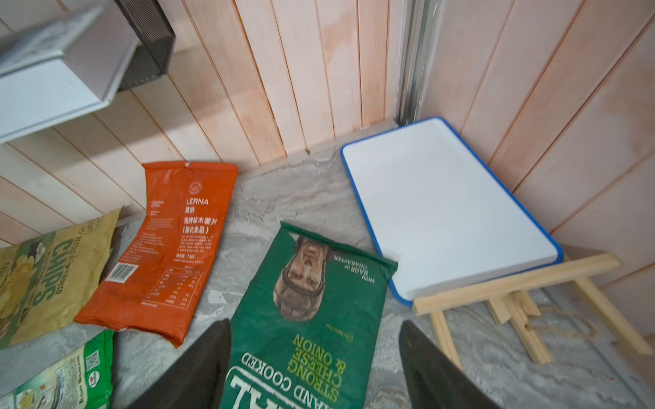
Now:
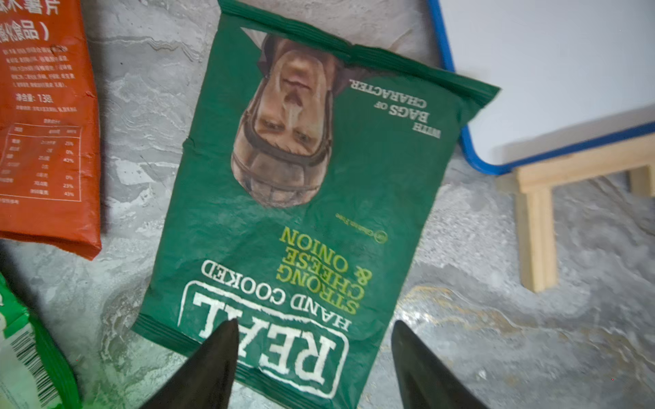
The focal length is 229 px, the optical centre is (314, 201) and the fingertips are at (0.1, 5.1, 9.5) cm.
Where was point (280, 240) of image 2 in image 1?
[292, 342]
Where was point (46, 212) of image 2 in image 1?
[166, 314]
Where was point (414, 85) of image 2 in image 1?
[361, 259]
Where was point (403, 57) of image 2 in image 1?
[357, 249]
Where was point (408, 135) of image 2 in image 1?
[359, 281]
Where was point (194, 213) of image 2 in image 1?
[247, 319]
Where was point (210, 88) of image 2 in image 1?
[269, 256]
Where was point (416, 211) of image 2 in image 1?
[369, 323]
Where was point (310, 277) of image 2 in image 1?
[308, 372]
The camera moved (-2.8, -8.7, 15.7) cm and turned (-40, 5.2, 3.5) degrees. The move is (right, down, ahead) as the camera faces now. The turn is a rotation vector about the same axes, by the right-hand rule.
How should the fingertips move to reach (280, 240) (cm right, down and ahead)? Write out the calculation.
Match in image 1: (292, 342)
Lens distortion: small, but non-square pixels can throw off triangulation
Depth by eye ≈ 18.3 cm
Right of the camera ≈ -2.7 cm
Down from the camera ≈ 2.9 cm
From the fingertips = (right, down, depth) − fingertips = (-2.7, 2.9, 18.3) − (0.1, 5.1, 9.5) = (-2.8, -2.2, 8.8) cm
Between the fingers? no
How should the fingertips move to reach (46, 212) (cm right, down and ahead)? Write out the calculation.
Match in image 1: (166, 314)
Lens distortion: small
With the camera's turn undone = (166, 314) rotated by (40, -5.2, -3.5) degrees = (152, 156)
Disparity in x = 152 − 46 = 106 px
Pixels from centre = 152 − 314 = -162 px
Depth = (focal length × move right − pixels from centre × move ahead) / disparity = (229 × (-2.8) − (-162) × 15.7) / 106 = (-641.2 − (-2543.4)) / 106 = 1902.2 / 106 = 17.9 cm
Right of the camera = (x − centre x) × depth / focal length = (46 − 314) × 17.9 / 229 = -20.9 cm
Down from the camera = (y − centre y) × depth / focal length = (212 − 201) × 17.9 / 229 = 0.9 cm
From the fingertips = (right, down, depth) − fingertips = (-20.9, 0.9, 17.9) − (0.1, 5.1, 9.5) = (-21.0, -4.2, 8.4) cm
Between the fingers? no
